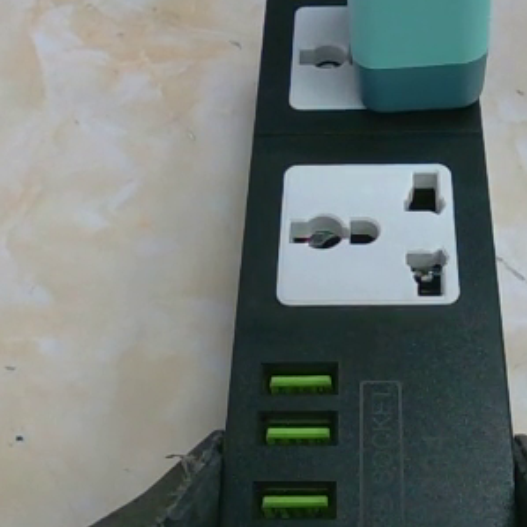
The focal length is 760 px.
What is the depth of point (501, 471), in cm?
12.5
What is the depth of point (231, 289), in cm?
17.6
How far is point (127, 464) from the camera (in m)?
0.15
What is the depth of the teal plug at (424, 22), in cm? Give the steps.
Physical size ≈ 2.7 cm
Opposite edges: (349, 22), (489, 22)
Apparent size = 489 - 349 = 140 px
Distance from the camera = focal length · physical size / apparent size = 760 · 2.7 / 140 = 14.7 cm
